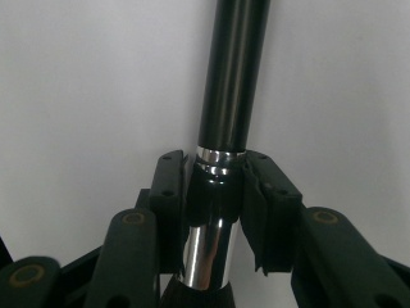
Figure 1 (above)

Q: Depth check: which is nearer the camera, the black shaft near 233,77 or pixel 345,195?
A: The black shaft near 233,77
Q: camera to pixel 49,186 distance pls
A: Approx. 0.106 m
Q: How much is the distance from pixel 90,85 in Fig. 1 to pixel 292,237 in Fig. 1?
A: Approx. 0.082 m
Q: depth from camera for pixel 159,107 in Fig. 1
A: Approx. 0.100 m
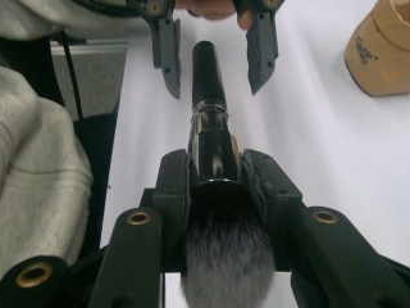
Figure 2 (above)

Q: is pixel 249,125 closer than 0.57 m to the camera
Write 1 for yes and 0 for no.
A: 1
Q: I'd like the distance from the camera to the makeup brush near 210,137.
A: Approx. 0.101 m
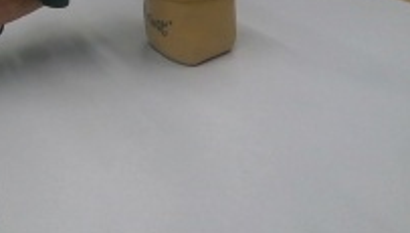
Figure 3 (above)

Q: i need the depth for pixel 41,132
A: Approx. 0.297 m
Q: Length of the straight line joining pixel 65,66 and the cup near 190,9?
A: Approx. 0.122 m
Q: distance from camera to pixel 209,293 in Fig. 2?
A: Approx. 0.067 m
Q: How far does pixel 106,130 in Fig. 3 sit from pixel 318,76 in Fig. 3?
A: Approx. 0.168 m
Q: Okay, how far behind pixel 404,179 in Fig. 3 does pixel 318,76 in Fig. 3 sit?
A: Approx. 0.089 m
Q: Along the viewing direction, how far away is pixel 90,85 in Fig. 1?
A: Approx. 0.098 m
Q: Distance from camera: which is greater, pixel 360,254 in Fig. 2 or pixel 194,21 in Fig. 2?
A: Pixel 194,21 in Fig. 2
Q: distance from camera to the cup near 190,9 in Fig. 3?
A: Approx. 0.338 m
